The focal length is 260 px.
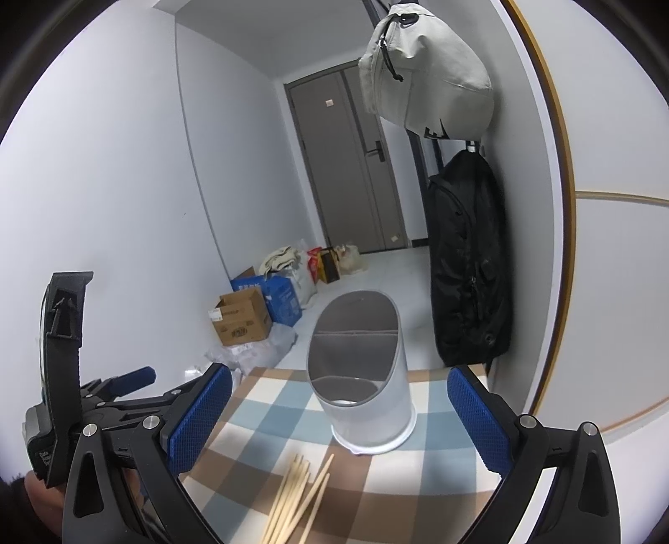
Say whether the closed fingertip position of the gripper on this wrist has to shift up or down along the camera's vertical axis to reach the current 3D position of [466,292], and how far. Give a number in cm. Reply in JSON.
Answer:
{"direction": "up", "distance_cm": 3.4}

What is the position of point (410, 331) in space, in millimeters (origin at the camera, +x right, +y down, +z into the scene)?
(337, 199, 1225)

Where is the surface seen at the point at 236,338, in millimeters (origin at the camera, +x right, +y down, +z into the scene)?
(-536, 241, 1215)

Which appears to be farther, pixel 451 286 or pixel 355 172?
pixel 355 172

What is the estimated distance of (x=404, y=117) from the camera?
0.352 metres

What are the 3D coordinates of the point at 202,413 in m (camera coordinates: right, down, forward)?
(-0.051, 0.045, 0.076)

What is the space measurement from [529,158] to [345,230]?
97.45 inches

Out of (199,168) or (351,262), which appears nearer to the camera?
(199,168)

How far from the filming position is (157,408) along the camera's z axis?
0.370 feet

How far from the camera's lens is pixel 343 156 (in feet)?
7.543

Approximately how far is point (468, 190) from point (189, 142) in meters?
1.500

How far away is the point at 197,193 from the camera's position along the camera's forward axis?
3.989ft

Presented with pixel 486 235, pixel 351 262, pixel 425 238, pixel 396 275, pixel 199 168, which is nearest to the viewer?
pixel 486 235

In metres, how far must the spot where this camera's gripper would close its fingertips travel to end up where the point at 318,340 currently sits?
0.177

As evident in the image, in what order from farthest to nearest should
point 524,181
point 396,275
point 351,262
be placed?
1. point 351,262
2. point 396,275
3. point 524,181

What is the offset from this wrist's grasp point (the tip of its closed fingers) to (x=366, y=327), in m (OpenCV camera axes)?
(0.029, 0.008, 0.183)

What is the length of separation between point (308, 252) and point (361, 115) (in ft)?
4.718

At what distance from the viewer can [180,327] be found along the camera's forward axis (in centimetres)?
106.5

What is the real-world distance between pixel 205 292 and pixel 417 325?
1.129 m

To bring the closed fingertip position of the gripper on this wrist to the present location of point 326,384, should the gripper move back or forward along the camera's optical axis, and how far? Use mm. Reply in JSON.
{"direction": "forward", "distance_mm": 142}

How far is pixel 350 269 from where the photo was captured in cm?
217.5

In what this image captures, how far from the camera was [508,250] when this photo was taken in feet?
1.362

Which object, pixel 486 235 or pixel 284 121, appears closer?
pixel 486 235

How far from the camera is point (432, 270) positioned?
519mm

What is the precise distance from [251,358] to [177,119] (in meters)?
1.407

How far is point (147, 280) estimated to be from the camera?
91.1cm

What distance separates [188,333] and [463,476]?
1.264 meters
